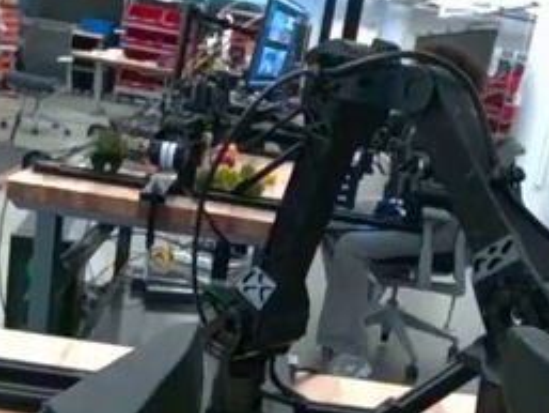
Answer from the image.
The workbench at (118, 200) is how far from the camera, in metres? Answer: 1.678 metres
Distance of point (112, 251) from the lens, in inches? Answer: 109.5 inches
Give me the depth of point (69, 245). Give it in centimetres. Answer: 218.3 centimetres
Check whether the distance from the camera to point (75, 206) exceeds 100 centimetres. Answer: Yes
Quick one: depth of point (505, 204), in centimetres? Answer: 53.6 centimetres
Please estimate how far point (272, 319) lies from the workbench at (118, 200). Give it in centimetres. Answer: 107.0 centimetres
